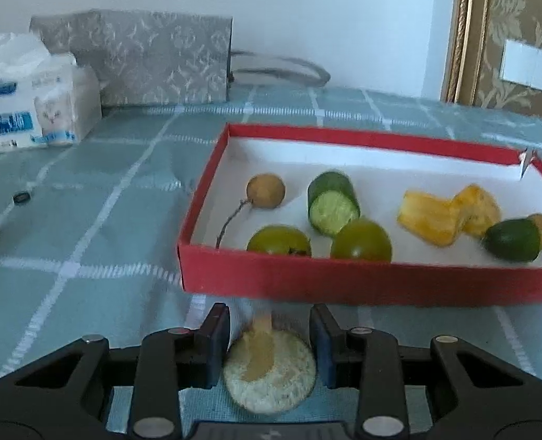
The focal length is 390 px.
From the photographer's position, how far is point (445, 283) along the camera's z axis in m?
0.194

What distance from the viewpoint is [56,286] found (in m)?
0.206

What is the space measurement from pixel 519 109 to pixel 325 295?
0.779m

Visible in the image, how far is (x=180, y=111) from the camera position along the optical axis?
0.476 metres

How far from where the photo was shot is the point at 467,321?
19.9cm

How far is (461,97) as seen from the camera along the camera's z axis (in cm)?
69.7

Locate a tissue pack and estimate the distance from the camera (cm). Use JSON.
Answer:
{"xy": [33, 106], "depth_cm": 34.8}

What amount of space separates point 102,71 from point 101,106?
0.178ft

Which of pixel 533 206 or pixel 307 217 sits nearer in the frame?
pixel 307 217

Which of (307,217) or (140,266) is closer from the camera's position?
(140,266)

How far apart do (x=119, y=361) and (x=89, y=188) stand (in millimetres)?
251

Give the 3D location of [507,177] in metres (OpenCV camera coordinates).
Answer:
(0.247, -0.045, 0.354)

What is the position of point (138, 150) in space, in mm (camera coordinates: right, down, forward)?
(-132, -69, 372)

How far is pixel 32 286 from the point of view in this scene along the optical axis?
0.670ft

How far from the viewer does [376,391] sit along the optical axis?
0.072 metres

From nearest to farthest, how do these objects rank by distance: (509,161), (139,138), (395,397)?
(395,397)
(509,161)
(139,138)

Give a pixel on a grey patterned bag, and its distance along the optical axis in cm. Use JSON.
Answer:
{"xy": [148, 54], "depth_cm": 46.2}

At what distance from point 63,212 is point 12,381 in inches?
9.21

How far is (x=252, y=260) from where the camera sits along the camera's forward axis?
193 mm

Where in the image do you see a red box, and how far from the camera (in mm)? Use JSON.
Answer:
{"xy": [399, 284], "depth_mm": 195}
